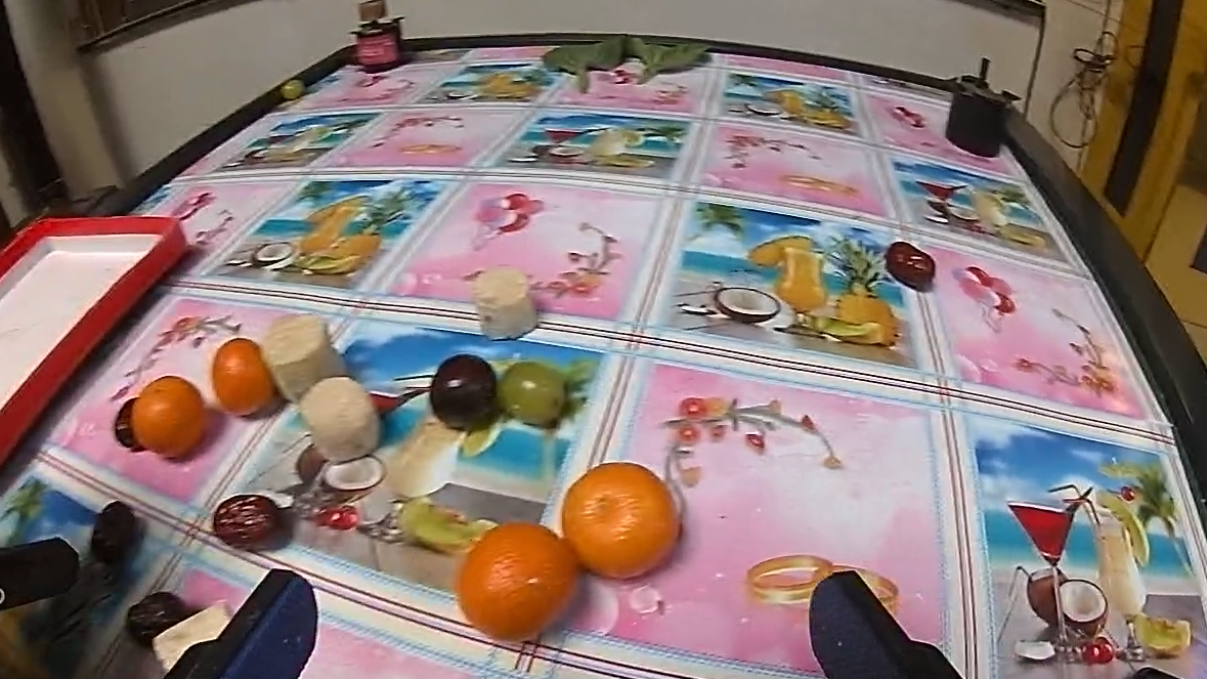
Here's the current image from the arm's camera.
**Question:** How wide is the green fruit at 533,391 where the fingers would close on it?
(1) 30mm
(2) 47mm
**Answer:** (1) 30mm

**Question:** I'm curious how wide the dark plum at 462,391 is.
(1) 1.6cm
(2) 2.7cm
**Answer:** (2) 2.7cm

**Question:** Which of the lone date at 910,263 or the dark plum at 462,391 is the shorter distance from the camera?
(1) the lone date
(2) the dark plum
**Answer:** (2) the dark plum

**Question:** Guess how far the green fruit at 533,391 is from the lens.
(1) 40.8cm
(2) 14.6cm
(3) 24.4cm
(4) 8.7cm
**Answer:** (3) 24.4cm

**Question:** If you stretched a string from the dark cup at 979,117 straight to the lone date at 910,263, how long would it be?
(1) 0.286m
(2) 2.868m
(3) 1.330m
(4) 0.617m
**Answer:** (1) 0.286m

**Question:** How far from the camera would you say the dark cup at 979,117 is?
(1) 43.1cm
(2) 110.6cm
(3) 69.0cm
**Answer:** (1) 43.1cm

